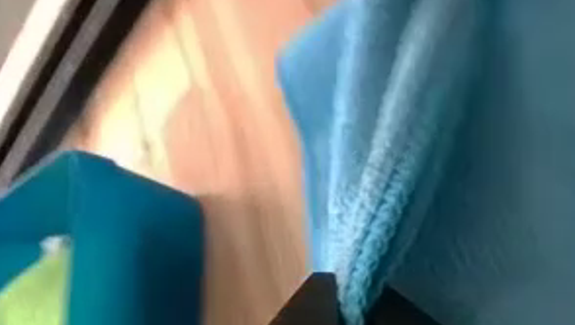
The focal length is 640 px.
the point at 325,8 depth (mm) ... 270
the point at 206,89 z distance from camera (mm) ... 330
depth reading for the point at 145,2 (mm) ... 415
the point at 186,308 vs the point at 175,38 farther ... point at 175,38
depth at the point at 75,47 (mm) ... 457
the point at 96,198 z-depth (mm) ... 261
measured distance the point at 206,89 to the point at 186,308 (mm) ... 114
